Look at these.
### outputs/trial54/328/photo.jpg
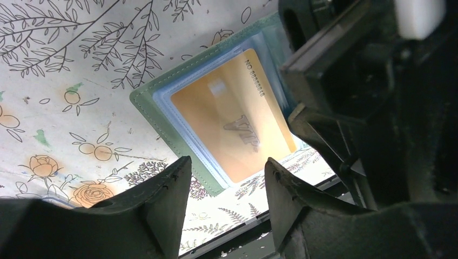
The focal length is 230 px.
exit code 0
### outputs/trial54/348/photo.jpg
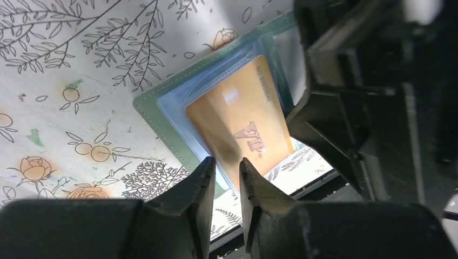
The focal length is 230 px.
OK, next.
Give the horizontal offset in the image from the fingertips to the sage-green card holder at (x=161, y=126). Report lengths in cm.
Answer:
left: 4.2 cm
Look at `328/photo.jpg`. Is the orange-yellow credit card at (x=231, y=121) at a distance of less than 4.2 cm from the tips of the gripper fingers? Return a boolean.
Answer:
true
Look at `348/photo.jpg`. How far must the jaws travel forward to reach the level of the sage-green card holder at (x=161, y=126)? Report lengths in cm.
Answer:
1.8 cm
